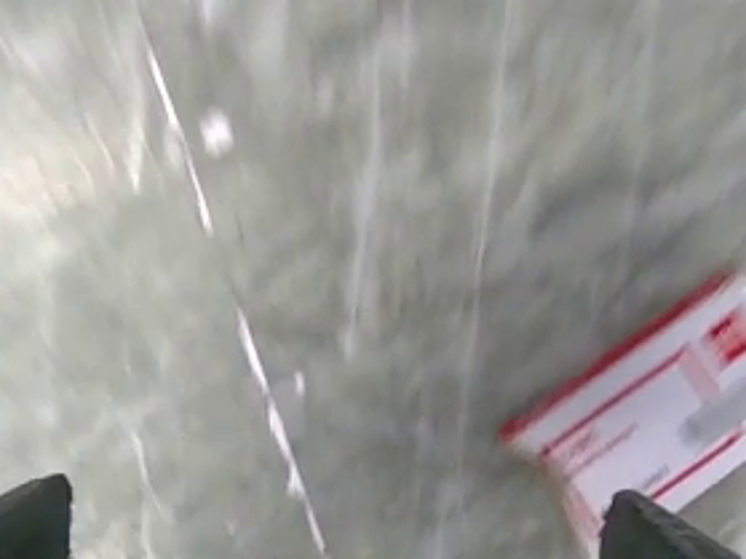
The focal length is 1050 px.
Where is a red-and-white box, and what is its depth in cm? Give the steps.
Location: (717, 375)
Opposite edges: (626, 342), (722, 478)
Size in pixels = √((722 − 626)² + (478 − 342)²) = 166 px
True size ≈ 4.2 cm
Depth = focal length × true size ÷ size in pixels = 1050 × 4.2 ÷ 166 = 26.6 cm
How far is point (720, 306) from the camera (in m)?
0.249
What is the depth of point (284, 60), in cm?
23.9
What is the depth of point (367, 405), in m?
0.253
